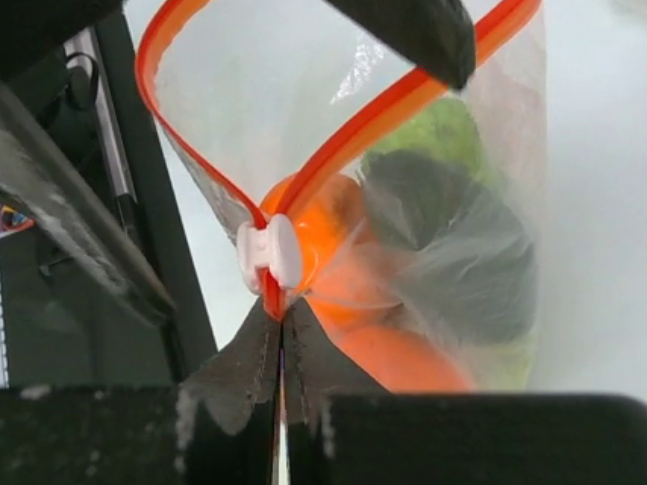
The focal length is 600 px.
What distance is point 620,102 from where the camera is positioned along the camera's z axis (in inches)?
17.69

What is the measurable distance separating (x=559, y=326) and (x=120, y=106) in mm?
400

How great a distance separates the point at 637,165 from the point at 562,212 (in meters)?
0.064

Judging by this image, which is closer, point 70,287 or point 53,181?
point 53,181

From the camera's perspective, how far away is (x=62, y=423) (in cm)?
3.8

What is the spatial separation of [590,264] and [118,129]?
1.275ft

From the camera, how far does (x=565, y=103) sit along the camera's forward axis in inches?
17.97

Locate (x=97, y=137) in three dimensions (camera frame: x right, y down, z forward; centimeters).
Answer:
(-19.5, -9.1, 49.6)

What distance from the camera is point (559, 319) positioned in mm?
390

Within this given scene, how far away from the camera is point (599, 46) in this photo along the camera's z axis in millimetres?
474

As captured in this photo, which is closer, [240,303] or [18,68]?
[18,68]

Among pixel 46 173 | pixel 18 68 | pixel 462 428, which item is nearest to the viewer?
pixel 462 428

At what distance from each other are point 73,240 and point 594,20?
49.8 cm

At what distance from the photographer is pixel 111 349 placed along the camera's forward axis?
41.8cm

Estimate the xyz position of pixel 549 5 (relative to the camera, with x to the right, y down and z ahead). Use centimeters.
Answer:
(18.9, -19.9, 49.9)

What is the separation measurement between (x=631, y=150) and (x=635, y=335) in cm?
13.6

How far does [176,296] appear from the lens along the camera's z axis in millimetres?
433

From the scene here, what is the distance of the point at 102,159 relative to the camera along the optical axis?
0.491 meters

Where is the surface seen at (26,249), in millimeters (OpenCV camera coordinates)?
(-239, 6, 461)

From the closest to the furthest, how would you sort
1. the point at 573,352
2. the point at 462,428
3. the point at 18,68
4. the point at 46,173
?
the point at 462,428
the point at 46,173
the point at 18,68
the point at 573,352

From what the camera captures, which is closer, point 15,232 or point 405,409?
point 405,409

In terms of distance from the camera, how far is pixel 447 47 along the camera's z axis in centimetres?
12.7

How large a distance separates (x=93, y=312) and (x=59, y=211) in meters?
0.358
